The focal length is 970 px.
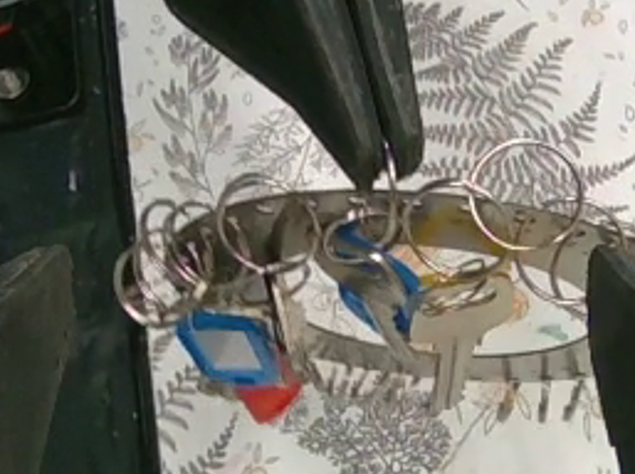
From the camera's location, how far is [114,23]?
512 millimetres

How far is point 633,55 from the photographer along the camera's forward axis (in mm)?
465

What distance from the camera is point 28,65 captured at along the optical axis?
498 mm

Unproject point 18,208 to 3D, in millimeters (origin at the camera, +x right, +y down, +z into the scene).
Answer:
(-144, -14, 469)

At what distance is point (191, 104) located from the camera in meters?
0.482

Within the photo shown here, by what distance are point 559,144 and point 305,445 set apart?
0.587 ft

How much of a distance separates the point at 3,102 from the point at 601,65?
11.76 inches

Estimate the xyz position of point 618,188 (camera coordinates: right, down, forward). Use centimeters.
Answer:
(13.6, -2.2, 43.4)

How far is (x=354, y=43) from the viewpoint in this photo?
0.178m

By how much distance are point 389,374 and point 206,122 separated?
0.513 feet

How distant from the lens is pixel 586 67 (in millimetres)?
465

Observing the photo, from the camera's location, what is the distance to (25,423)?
0.423ft

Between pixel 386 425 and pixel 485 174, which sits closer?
pixel 386 425

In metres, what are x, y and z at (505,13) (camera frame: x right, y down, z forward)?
(0.096, -0.114, 0.485)

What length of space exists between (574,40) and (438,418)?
0.661 feet

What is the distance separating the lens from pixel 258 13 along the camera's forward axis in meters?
0.202

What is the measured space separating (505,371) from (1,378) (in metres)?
0.307

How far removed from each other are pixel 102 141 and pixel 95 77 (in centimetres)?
4.0

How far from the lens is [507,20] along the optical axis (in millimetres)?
483
